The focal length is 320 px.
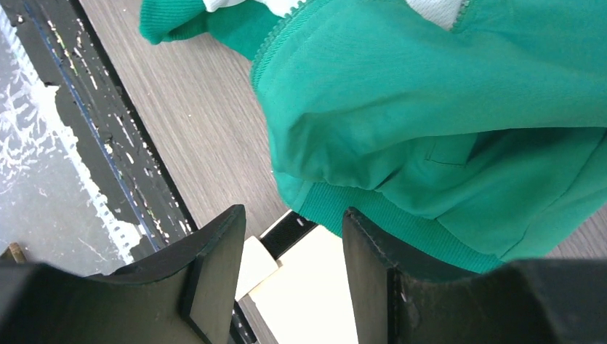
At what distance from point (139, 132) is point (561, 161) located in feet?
1.07

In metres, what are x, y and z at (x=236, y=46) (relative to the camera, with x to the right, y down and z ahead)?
(-0.050, -0.093, 0.232)

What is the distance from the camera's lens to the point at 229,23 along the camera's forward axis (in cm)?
22.9

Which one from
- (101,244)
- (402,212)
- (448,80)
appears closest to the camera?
(448,80)

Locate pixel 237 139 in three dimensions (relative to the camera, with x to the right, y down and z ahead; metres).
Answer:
(-0.054, -0.027, 0.257)

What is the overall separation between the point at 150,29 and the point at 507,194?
0.714 feet

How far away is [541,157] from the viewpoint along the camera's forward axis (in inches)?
5.60

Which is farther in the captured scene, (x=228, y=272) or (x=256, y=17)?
(x=256, y=17)

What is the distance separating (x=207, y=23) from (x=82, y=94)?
0.640 feet

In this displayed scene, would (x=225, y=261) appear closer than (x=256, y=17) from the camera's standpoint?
Yes

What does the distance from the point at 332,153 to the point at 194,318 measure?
0.366ft

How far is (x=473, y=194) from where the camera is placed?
0.16 metres

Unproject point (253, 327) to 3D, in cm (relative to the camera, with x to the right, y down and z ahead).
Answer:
(-4.8, 14.9, 29.8)

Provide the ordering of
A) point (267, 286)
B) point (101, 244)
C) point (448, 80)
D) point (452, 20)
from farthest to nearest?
point (101, 244), point (267, 286), point (452, 20), point (448, 80)

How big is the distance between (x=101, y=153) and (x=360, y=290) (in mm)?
338

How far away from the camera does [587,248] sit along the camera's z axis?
0.565ft

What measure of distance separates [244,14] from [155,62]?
107 millimetres

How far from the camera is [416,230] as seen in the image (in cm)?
18.6

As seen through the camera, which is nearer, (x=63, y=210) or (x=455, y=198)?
(x=455, y=198)

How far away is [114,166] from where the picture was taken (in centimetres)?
33.4

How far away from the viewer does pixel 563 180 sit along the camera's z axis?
13.8 cm

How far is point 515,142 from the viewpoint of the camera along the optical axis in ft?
0.52

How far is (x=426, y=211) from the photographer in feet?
0.58
